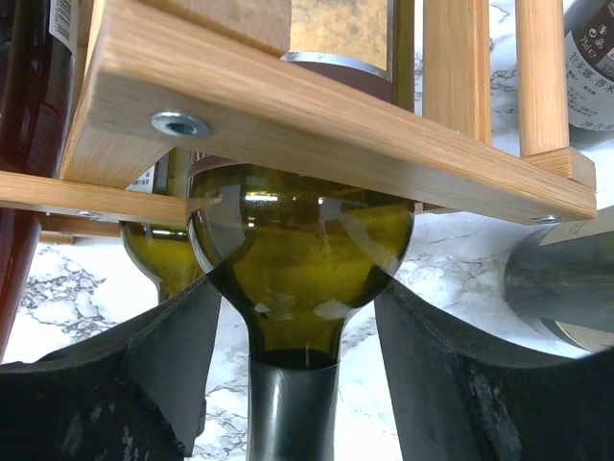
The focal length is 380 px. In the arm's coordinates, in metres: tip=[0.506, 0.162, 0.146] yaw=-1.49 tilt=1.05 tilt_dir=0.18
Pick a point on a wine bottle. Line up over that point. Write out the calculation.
Wine bottle: at (302, 250)
Going straight down, the gripper lands at: (295, 282)
Gap right in the picture: about 0.014 m
Gap up in the picture: about 0.006 m
Picture right, in the arm's axes = (cos(yaw), sin(yaw)) = (cos(-1.49), sin(-1.49)) = (0.081, -0.997)
Picture up, in the arm's axes = (-sin(yaw), cos(yaw)) = (0.997, 0.081)
Move = gap right * picture right + gap up * picture up = 0.014 * (0.081, -0.997) + 0.006 * (0.997, 0.081) = (0.007, -0.013) m
New position = tip + move = (0.506, 0.162) + (0.007, -0.013) = (0.513, 0.149) m
Distance to move = sqrt(0.007^2 + (-0.013)^2) = 0.015 m
Lined up before moving (within 0.02 m)? 0.015 < 0.02, so yes
